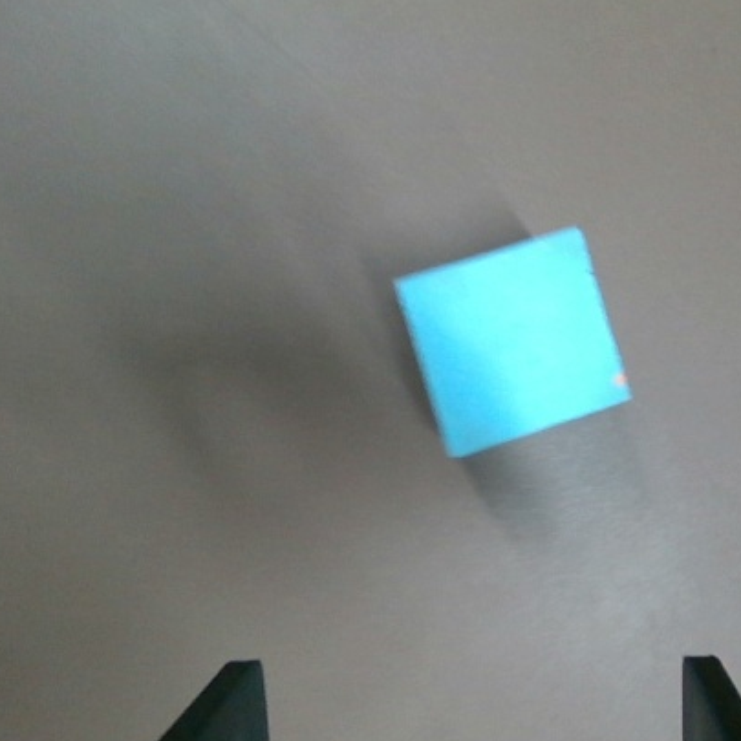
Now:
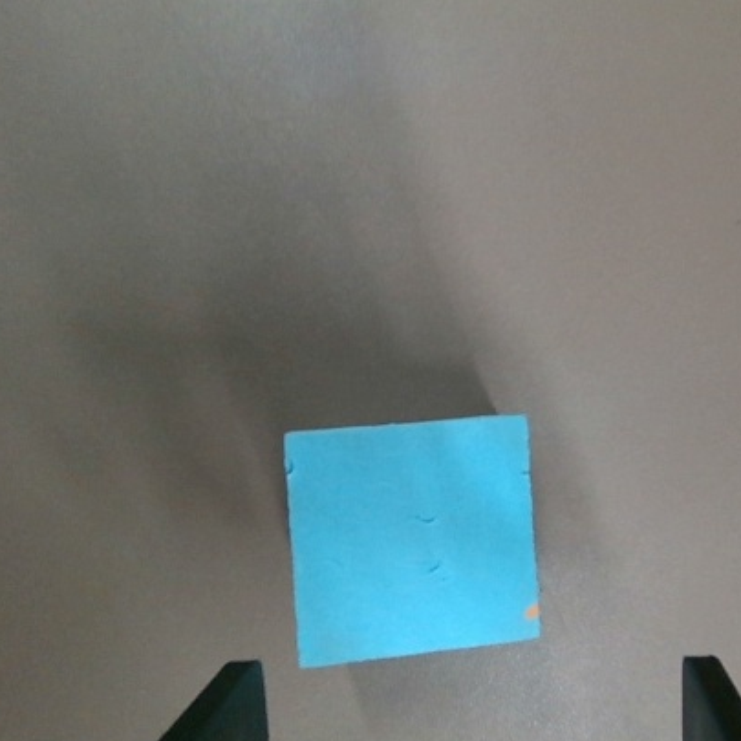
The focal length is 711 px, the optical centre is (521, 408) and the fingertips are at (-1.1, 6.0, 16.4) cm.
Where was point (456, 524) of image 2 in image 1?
[544, 323]
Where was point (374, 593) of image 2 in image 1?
[495, 389]
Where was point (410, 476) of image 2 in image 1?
[500, 294]
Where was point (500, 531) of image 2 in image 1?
[579, 322]
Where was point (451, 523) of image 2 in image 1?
[541, 323]
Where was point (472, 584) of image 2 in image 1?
[568, 367]
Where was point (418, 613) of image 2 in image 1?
[533, 397]
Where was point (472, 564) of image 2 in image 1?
[564, 351]
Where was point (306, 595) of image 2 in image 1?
[443, 401]
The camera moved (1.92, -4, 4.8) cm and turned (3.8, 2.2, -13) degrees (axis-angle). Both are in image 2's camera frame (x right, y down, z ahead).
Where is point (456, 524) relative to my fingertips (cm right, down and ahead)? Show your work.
In image 1: (544, 323)
Lens distortion: small
Without the rotation = (544, 323) rotated by (-3.8, -2.2, 13) degrees = (530, 374)
Disparity in y = 374 - 524 = -150 px
Pixels from centre = 374 - 408 = -34 px
Depth = (focal length × move down - pixels from centre × move ahead) / disparity = (711 × (-4) - (-34) × 4.8) / (-150) = (-2844 - (-163.2)) / (-150) = -2680.8 / (-150) = 17.9 cm
Right of the camera = (x - centre x) × depth / focal length = (456 - 521) × 17.9 / 711 = -1.6 cm
Down from the camera = (y - centre y) × depth / focal length = (524 - 408) × 17.9 / 711 = 2.9 cm
From the fingertips = (right, down, depth) - fingertips = (-1.6, 2.9, 17.9) - (-1.1, 6.0, 16.4) = (-0.5, -3.1, 1.5) cm
Would the fingertips close on that exact spot? no
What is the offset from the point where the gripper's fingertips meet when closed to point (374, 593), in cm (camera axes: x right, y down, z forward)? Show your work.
In image 1: (495, 389)
Lens distortion: small
Without the rotation = (495, 389) rotated by (-3.8, -2.2, 13) degrees = (467, 427)
Disparity in y = 427 - 593 = -166 px
Pixels from centre = 427 - 408 = 19 px
Depth = (focal length × move down - pixels from centre × move ahead) / disparity = (711 × (-4) - 19 × 4.8) / (-166) = (-2844 - 91.2) / (-166) = -2935.2 / (-166) = 17.7 cm
Right of the camera = (x - centre x) × depth / focal length = (374 - 521) × 17.7 / 711 = -3.7 cm
Down from the camera = (y - centre y) × depth / focal length = (593 - 408) × 17.7 / 711 = 4.6 cm
From the fingertips = (right, down, depth) - fingertips = (-3.7, 4.6, 17.7) - (-1.1, 6.0, 16.4) = (-2.6, -1.4, 1.3) cm
Would the fingertips close on that exact spot? maybe
